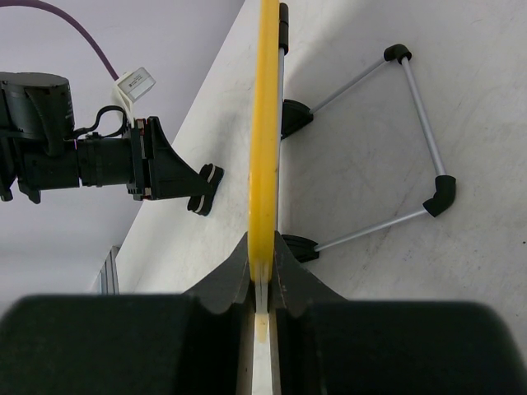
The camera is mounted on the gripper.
**Measured only along the gripper's pointing direction, how far away from the fingertips is the small white tag in inches?**
10.5 inches

